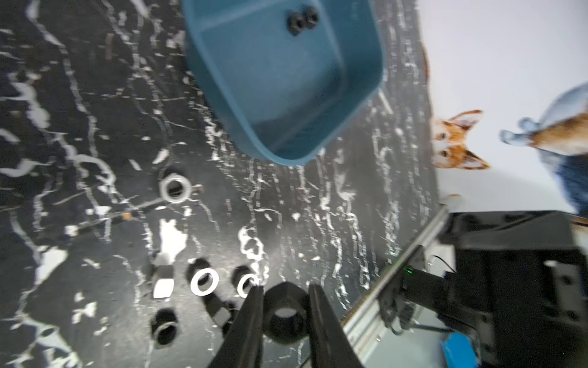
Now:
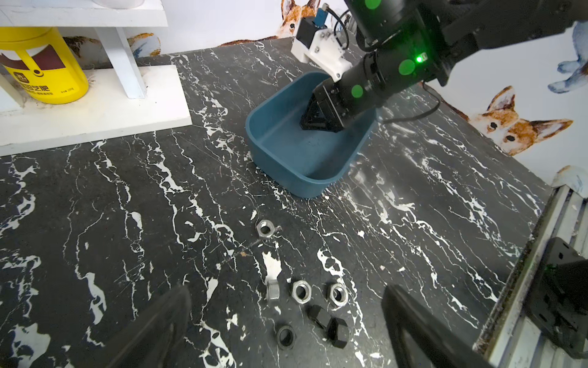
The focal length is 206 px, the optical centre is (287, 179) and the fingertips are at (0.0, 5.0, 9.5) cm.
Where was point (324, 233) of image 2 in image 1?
[256, 208]
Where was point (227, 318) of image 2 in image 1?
[76, 308]
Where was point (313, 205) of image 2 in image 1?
[255, 167]
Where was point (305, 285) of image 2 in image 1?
[213, 274]
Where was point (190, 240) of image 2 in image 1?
[6, 172]
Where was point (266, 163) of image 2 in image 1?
[202, 78]
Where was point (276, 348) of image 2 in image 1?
[150, 345]
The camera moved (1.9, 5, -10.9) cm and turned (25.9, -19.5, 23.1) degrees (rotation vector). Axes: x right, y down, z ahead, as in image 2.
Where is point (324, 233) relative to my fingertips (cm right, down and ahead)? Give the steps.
Same point in image 1: (256, 208)
Lens distortion: small
Corrected for the turn = (256, 208) rotated by (-25.9, 19.5, -23.1) degrees = (366, 314)
Shift in y = 314 - 233 = 81 px
Pixels from centre = 314 - 179 = 135 px
Depth = (focal length · move down - pixels from centre · move ahead) / shift = (206 · 5 - 135 · (-10.9)) / 81 = (1030 - (-1471.5)) / 81 = 2501.5 / 81 = 30.9 cm
Right of the camera ≈ 5.5 cm
Down from the camera ≈ 7.6 cm
From the fingertips = (right, down, depth) - fingertips = (5.5, 7.6, 30.9) - (0.0, 5.0, 9.5) = (5.5, 2.6, 21.4) cm
Between the fingers? no
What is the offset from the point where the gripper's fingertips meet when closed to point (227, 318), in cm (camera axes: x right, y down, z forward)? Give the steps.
Same point in image 1: (76, 308)
Lens distortion: small
Corrected for the turn = (76, 308) rotated by (-25.9, 19.5, -23.1) degrees = (207, 530)
Shift in y = 530 - 318 = 212 px
Pixels from centre = 530 - 179 = 351 px
Depth = (focal length · move down - pixels from centre · move ahead) / shift = (206 · 5 - 351 · (-10.9)) / 212 = (1030 - (-3825.9)) / 212 = 4855.9 / 212 = 22.9 cm
Right of the camera ≈ -6.7 cm
Down from the camera ≈ 14.4 cm
From the fingertips = (right, down, depth) - fingertips = (-6.7, 14.4, 22.9) - (0.0, 5.0, 9.5) = (-6.7, 9.4, 13.4) cm
Between the fingers? no
